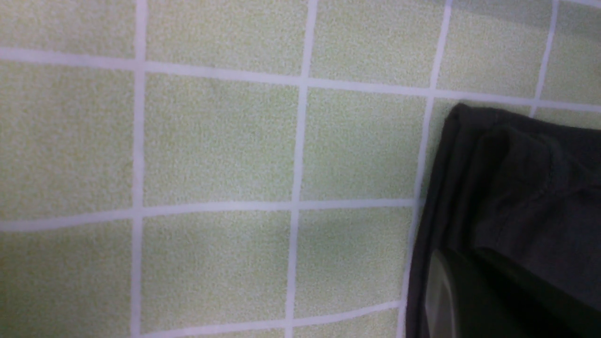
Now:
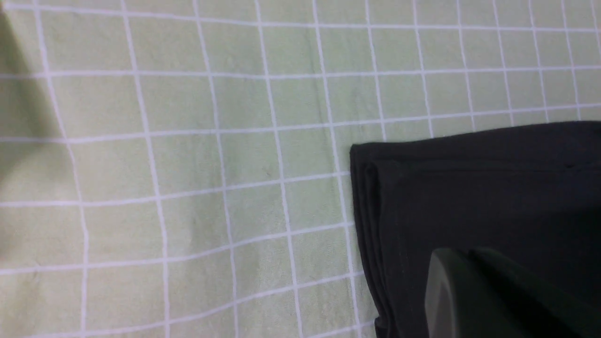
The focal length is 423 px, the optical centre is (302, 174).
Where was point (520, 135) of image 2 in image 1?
out of view
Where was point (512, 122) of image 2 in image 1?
out of view
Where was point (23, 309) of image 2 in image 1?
out of view
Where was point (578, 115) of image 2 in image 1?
out of view
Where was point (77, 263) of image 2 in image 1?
out of view
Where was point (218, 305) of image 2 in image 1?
out of view
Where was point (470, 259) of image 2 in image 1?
on the gripper
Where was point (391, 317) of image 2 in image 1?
out of view
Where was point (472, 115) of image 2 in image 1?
out of view
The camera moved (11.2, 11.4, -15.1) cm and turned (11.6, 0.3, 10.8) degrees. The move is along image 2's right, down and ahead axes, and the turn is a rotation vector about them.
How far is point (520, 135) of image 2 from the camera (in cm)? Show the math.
Same point in image 1: out of view, so can't triangulate
Depth ≈ 40.6 cm
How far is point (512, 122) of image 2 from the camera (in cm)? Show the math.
Same point in image 1: out of view, so can't triangulate
Depth ≈ 41.0 cm
